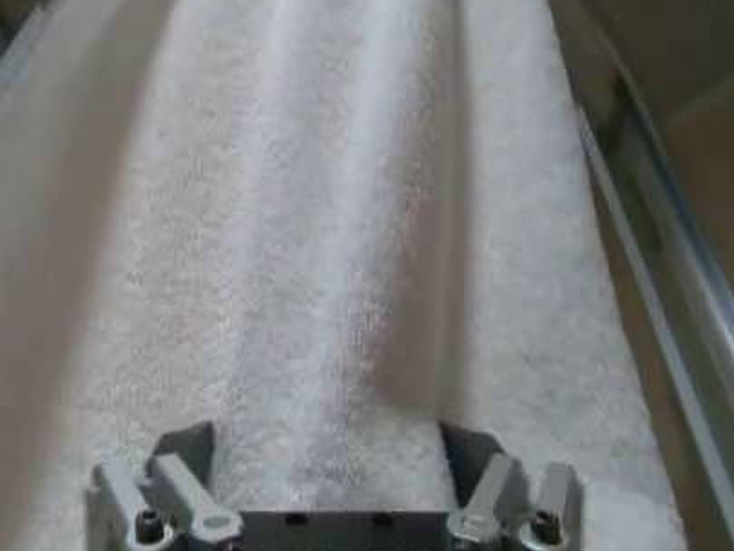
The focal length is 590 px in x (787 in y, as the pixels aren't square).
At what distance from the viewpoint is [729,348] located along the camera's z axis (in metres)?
0.43

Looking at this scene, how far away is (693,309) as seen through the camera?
1.504ft

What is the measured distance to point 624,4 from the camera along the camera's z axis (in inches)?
39.07

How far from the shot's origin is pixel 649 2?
3.248 ft

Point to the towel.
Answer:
(345,171)

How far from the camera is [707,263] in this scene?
1.556 ft

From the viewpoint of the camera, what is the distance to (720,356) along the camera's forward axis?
429mm

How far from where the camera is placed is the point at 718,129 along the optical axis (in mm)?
1064

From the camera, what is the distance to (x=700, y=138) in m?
1.08
